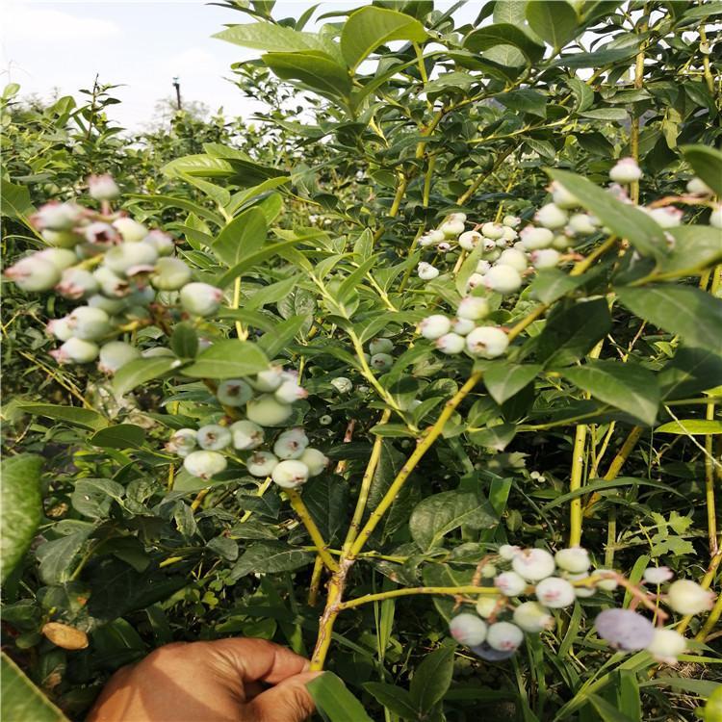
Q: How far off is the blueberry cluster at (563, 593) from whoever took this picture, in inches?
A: Close to 13.8 in.
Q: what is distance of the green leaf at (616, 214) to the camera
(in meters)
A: I'd say 0.303 m.
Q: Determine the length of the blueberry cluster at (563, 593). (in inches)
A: That's around 4.1 in.
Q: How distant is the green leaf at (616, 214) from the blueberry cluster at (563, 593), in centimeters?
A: Estimated: 15.0 cm.
